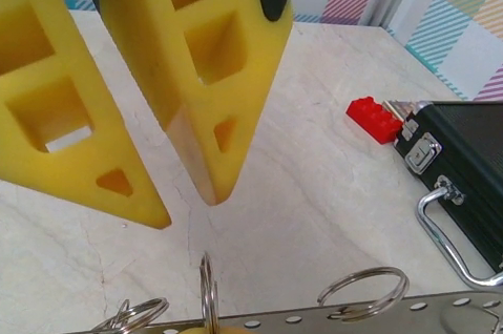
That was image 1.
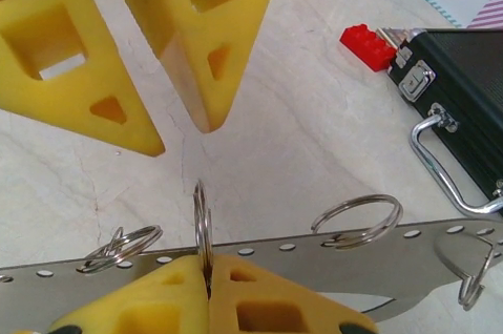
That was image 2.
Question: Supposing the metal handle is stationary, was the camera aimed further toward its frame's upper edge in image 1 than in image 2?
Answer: Yes

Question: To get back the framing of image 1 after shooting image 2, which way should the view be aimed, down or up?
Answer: Up

